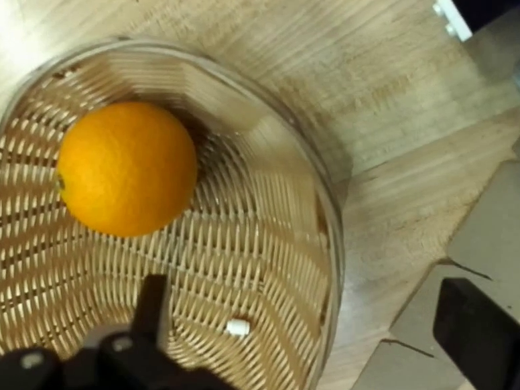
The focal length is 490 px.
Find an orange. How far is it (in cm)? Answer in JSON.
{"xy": [128, 165], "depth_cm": 18.3}
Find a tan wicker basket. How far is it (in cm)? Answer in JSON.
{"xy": [247, 253], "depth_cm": 24.9}
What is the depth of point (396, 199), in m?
0.221
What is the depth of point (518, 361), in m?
0.121
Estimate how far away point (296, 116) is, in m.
0.217
